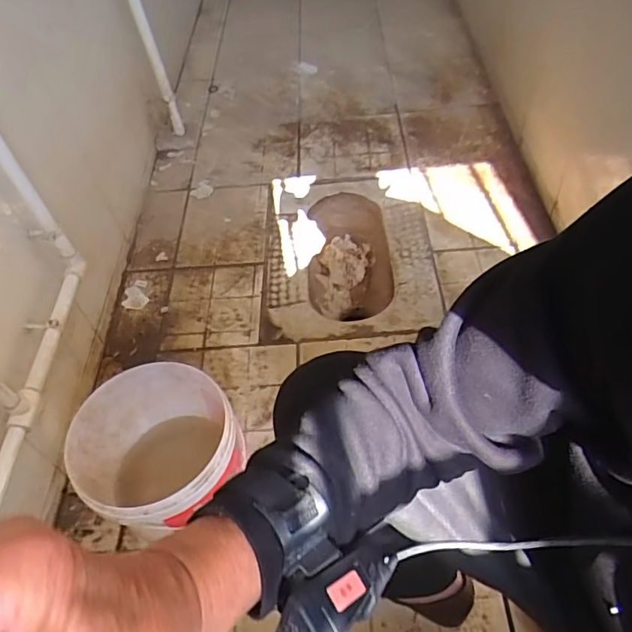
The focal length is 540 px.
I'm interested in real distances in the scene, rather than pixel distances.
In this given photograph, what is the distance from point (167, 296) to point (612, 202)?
112.3 centimetres

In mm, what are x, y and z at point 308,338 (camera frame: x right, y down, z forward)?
(-17, 50, 1184)

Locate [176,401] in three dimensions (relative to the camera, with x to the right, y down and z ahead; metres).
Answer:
(-0.248, 0.151, 0.964)

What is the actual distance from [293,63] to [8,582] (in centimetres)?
190.8

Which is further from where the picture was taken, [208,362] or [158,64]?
[158,64]

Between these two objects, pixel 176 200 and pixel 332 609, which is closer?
pixel 332 609

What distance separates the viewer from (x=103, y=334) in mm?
1197

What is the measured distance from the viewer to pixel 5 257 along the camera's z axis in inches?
37.13

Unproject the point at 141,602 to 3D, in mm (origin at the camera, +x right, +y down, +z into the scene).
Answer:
(-71, 117, 222)

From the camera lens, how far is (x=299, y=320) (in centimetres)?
123.0

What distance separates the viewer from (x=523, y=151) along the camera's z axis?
150.1 cm

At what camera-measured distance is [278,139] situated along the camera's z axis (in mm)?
1673

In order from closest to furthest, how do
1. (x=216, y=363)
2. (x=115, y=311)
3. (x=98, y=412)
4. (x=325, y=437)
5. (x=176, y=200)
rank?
(x=325, y=437) < (x=98, y=412) < (x=216, y=363) < (x=115, y=311) < (x=176, y=200)

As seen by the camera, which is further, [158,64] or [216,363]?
[158,64]

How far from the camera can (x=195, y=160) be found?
1.64m

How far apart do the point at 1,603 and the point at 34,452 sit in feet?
2.73

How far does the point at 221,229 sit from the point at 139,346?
15.61 inches

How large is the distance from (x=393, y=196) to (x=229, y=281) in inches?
19.87

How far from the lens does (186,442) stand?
0.97 m

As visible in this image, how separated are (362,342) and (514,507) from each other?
2.361 ft

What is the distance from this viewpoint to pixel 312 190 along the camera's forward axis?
149.9 cm

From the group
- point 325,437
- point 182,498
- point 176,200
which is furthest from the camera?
point 176,200

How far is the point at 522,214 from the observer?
1367 mm
